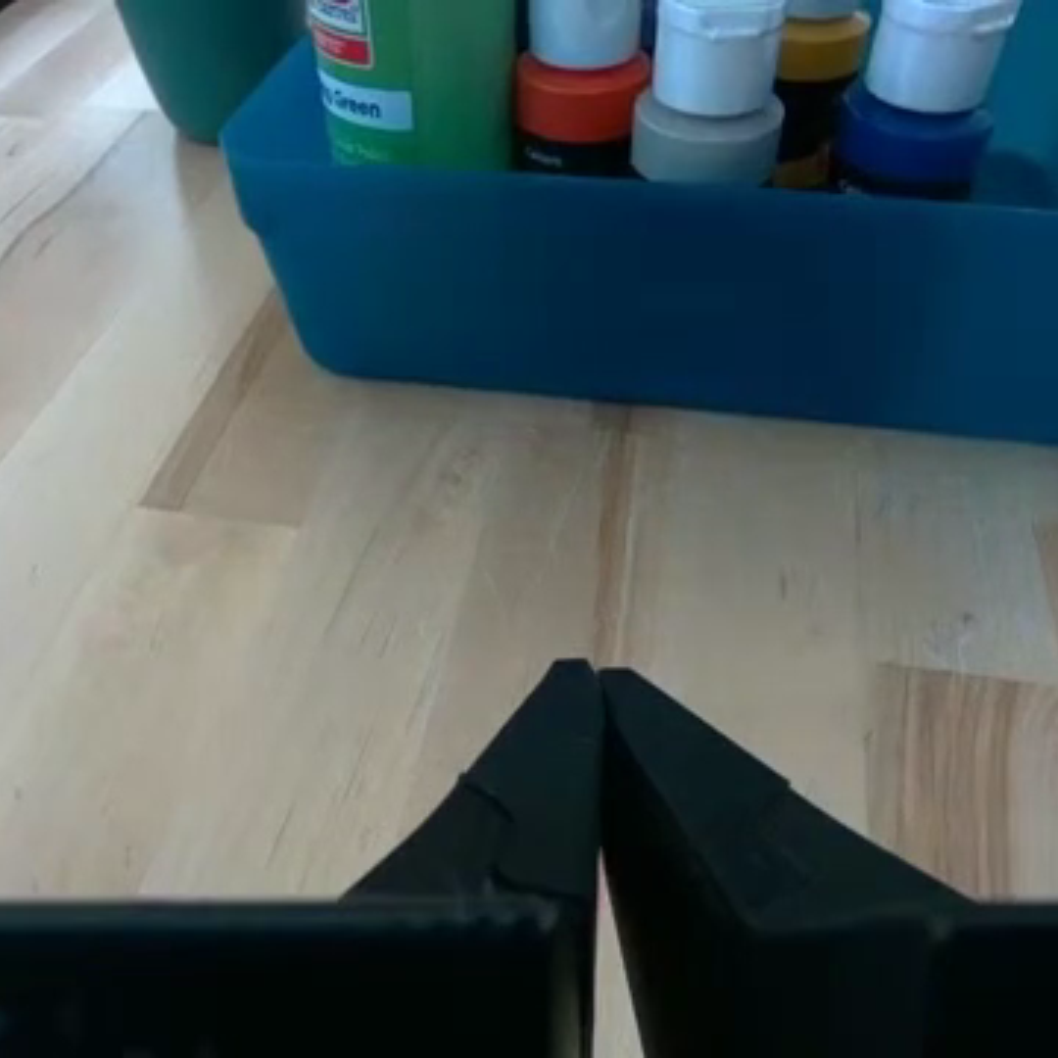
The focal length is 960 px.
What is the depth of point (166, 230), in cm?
33.4
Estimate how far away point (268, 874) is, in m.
0.177
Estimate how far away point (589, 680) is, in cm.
10.2
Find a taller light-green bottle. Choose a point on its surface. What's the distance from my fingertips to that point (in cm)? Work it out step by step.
Where the fingertips would meet: at (596, 703), depth: about 11.0 cm
Taller light-green bottle: at (418, 57), depth: about 21.0 cm
Ahead = object depth - fingertip depth = 21.0 - 11.0 = 10.0 cm
Right of the fingertips: about -3.0 cm
Down from the fingertips: about -12.5 cm
Straight-line distance = sqrt(ahead^2 + right^2 + down^2) = sqrt(10.0^2 + (-3.0)^2 + (-12.5)^2) = 16.3 cm
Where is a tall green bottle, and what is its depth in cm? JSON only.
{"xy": [221, 69], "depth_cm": 35.8}
